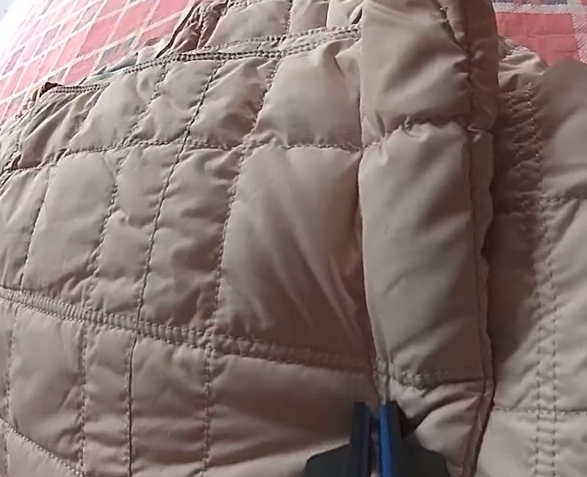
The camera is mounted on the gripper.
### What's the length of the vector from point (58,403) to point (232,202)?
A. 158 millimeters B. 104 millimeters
B.

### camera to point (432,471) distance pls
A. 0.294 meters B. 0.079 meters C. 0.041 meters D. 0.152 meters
B.

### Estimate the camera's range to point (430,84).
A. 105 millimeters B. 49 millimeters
A.

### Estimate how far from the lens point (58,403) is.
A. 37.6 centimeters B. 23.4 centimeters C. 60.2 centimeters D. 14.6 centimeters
D.

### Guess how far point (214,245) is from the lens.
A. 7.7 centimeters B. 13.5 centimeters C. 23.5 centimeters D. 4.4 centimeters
B.

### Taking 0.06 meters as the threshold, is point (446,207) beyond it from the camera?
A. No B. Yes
B.

